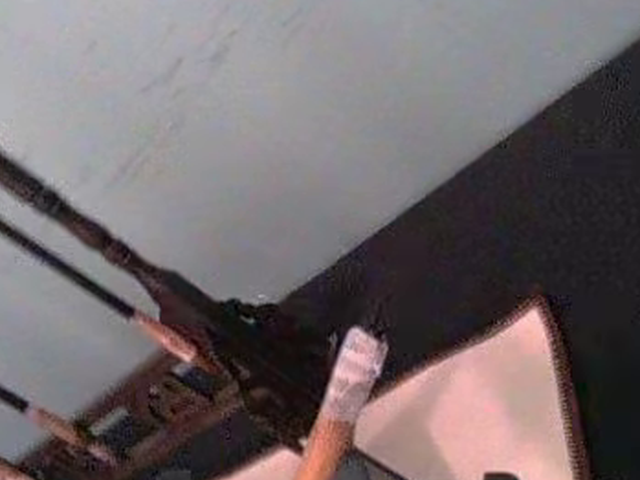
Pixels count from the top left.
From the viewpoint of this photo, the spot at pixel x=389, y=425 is 37.4cm away.
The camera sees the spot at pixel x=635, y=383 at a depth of 28.3cm.
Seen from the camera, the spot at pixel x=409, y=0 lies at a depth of 41.8cm.
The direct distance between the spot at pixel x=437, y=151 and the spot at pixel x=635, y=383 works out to 23.3cm.
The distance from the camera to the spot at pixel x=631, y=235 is 33.1cm.
